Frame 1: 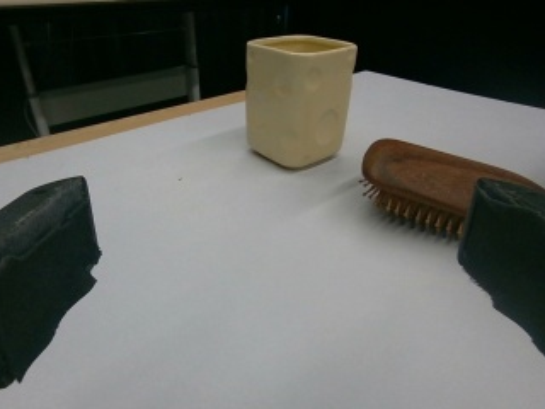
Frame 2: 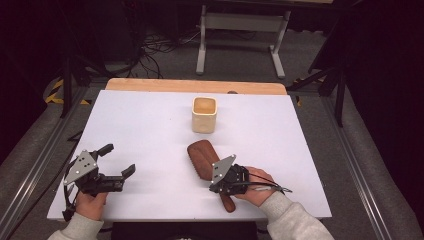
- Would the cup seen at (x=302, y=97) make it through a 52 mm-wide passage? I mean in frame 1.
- Nope.
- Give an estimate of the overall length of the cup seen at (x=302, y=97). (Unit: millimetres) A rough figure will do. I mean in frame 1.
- 139 mm.
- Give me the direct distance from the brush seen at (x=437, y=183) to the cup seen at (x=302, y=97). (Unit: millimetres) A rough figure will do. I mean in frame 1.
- 131 mm.
